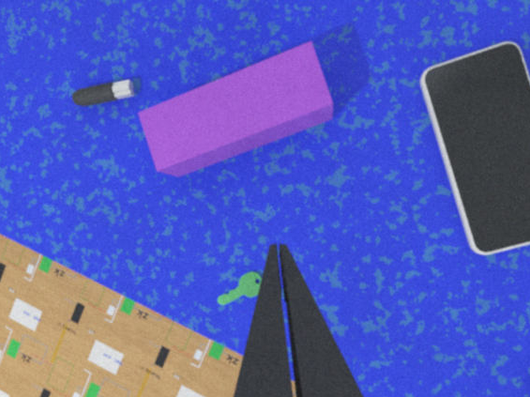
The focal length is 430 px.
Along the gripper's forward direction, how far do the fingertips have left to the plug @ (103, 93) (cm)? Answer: 21.9 centimeters
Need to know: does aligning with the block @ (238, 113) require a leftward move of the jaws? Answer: yep
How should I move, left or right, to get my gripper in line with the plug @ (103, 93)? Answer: left
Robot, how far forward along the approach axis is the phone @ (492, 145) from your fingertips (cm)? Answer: 14.8 centimeters
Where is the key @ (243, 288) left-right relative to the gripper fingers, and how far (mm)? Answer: left: 15 millimeters
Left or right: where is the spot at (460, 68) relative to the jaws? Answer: right
